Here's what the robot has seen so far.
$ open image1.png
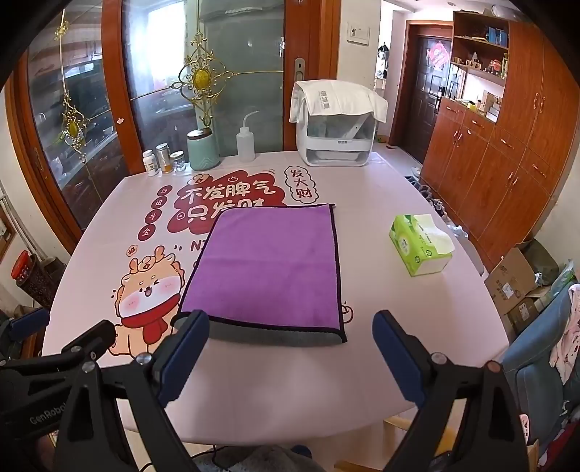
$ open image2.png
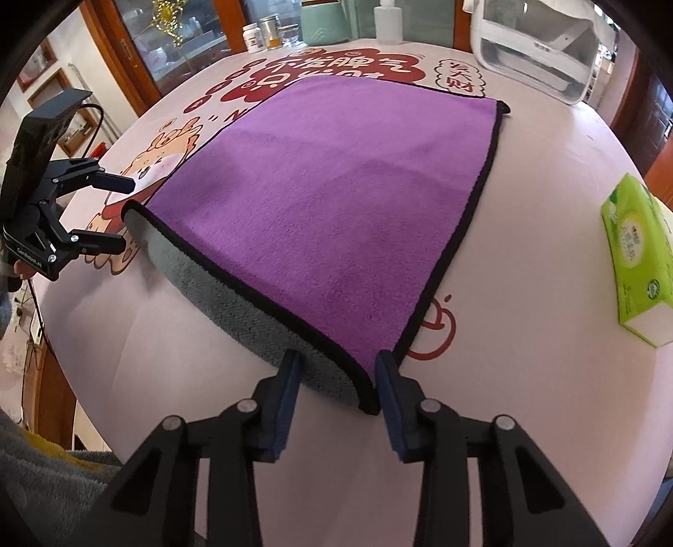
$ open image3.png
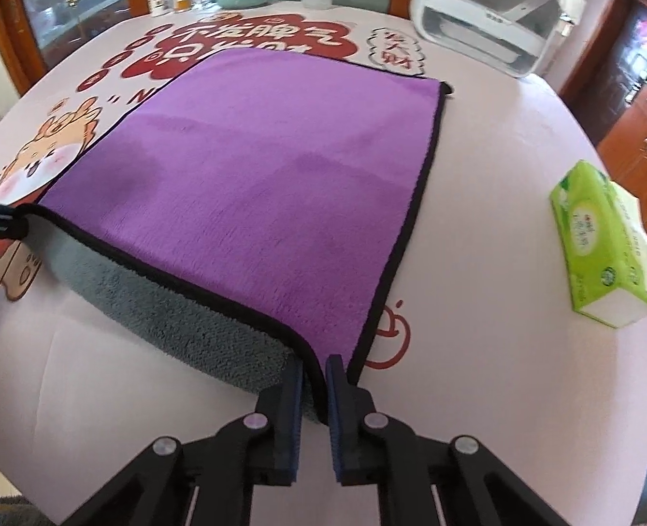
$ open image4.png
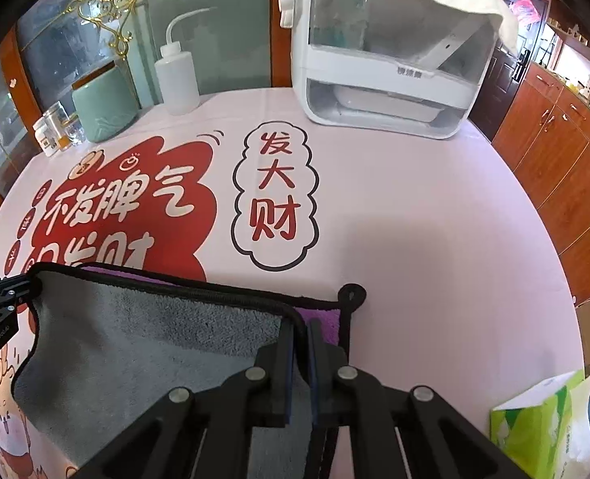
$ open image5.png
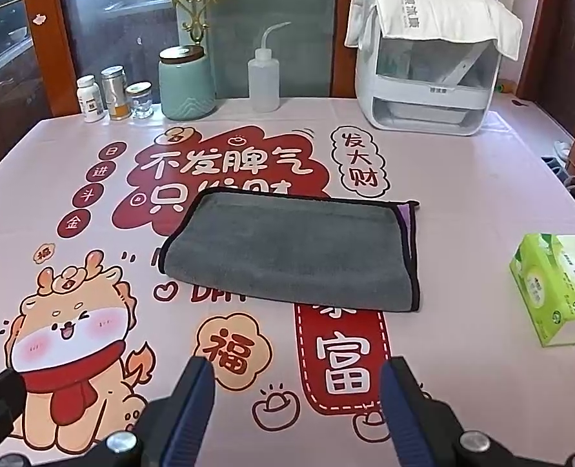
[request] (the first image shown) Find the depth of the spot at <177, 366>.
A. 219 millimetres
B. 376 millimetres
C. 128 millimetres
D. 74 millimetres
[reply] D
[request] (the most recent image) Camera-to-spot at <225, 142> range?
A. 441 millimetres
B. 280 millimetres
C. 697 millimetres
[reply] C
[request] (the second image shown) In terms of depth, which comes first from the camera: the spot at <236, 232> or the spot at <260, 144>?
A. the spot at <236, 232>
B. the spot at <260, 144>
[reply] A
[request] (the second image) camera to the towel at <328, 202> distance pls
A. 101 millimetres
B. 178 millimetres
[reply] B
